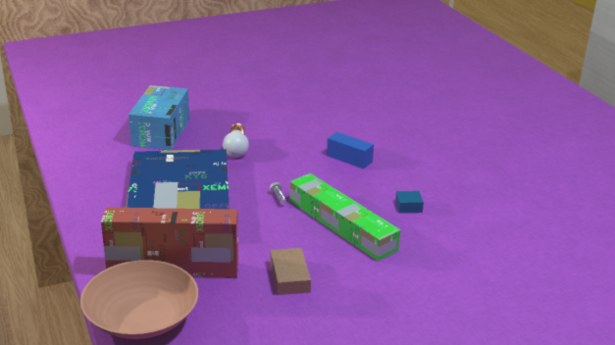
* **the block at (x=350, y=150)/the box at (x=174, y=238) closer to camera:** the box
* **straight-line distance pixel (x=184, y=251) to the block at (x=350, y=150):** 0.40 meters
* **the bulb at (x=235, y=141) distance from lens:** 1.43 meters
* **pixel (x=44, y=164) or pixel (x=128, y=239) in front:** pixel (x=128, y=239)
